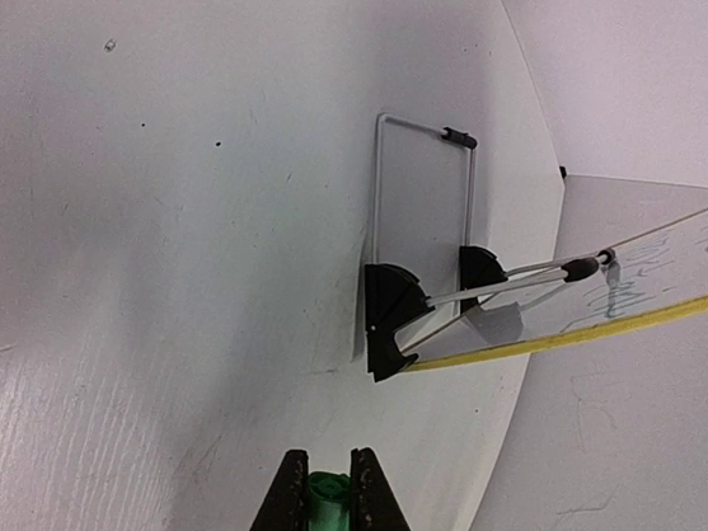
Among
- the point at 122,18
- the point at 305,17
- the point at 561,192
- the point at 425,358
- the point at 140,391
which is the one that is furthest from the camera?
the point at 561,192

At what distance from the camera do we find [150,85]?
0.483ft

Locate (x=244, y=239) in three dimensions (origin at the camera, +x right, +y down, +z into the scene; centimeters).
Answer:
(-5.1, -1.2, 19.9)

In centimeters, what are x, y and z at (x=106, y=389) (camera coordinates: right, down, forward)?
(-9.9, 5.1, 15.0)

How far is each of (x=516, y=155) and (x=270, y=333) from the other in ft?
1.389

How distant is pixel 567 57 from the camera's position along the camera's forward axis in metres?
0.542

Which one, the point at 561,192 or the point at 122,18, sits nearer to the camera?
the point at 122,18

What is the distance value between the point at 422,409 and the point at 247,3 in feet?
1.158

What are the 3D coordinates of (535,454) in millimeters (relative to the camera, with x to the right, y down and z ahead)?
(320, 332, 667)

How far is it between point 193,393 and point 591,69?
0.664 meters

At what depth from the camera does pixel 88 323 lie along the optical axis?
0.142 metres

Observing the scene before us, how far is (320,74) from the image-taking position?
0.222 metres

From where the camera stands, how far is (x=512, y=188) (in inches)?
20.02

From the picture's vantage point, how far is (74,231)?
13.3 centimetres

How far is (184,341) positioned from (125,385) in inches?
1.33

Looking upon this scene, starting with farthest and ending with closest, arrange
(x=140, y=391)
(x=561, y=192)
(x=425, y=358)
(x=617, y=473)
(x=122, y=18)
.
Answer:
1. (x=561, y=192)
2. (x=617, y=473)
3. (x=425, y=358)
4. (x=140, y=391)
5. (x=122, y=18)

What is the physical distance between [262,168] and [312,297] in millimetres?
80

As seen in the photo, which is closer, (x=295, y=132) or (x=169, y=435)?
(x=169, y=435)

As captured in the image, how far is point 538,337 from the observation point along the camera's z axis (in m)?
0.200

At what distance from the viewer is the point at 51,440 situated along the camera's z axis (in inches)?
5.17

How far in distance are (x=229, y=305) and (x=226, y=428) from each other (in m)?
0.066

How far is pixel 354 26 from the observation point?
0.780ft

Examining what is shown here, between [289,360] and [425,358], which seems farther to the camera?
[425,358]
